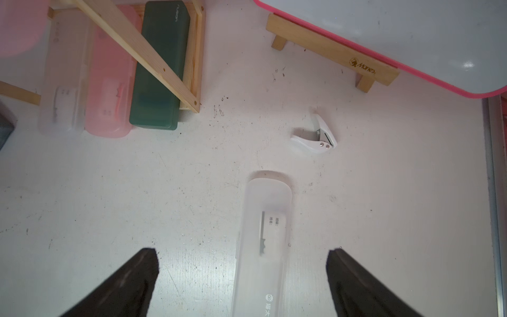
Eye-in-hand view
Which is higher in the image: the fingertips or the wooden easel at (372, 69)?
the wooden easel at (372, 69)
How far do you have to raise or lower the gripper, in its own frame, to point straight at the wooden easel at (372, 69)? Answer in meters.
up: 0.080
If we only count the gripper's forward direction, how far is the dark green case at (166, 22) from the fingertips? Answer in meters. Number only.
0.286
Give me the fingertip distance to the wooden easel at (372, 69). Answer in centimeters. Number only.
28.0
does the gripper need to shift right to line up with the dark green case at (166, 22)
no
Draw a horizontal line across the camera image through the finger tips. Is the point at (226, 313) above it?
no
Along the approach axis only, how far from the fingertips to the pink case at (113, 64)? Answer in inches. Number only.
10.7
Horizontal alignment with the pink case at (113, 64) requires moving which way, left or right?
left
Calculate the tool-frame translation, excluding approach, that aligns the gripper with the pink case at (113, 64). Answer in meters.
left: 0.227, up: 0.086
